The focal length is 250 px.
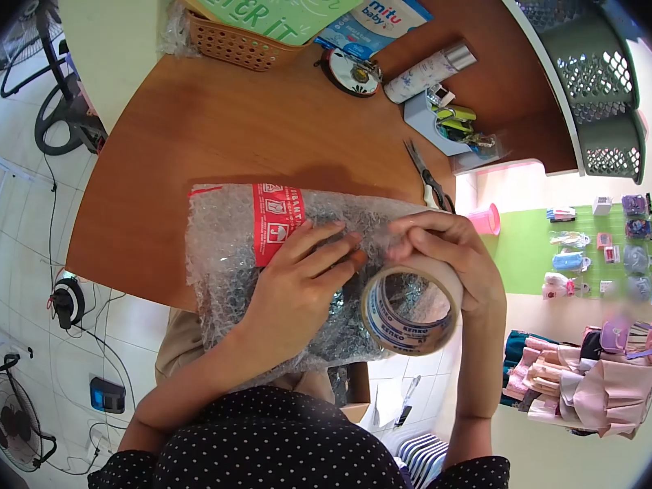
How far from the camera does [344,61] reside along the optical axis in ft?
1.119

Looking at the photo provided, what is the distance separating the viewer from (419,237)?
0.190 meters

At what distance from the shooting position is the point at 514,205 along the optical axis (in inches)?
61.18

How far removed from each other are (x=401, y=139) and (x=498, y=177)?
1.844 m

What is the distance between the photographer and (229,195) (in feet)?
0.709

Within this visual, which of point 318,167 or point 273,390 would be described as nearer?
point 273,390

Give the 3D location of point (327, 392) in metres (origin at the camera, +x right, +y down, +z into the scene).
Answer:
(0.003, 0.247, 0.368)

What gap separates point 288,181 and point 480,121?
42.8cm

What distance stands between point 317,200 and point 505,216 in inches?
81.89

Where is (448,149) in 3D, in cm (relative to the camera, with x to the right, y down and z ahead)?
(26.1, -20.5, 46.2)

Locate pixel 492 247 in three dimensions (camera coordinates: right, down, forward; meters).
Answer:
(1.297, 0.015, 1.639)

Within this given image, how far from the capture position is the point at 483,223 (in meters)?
1.587

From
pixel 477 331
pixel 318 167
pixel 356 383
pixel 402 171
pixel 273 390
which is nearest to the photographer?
pixel 477 331

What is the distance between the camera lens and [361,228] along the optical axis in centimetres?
24.4

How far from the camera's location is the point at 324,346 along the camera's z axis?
9.72 inches

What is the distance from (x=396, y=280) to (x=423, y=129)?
0.340 m

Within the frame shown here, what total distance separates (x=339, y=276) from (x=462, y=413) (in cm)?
26.7

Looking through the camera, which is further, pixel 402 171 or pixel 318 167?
pixel 402 171

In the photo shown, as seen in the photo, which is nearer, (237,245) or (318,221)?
(237,245)

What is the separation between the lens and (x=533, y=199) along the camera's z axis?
53.82 inches

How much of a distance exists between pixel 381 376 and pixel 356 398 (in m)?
0.612

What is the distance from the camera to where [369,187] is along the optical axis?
14.63 inches

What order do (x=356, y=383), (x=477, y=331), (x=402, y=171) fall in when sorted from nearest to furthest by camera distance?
(x=477, y=331), (x=402, y=171), (x=356, y=383)
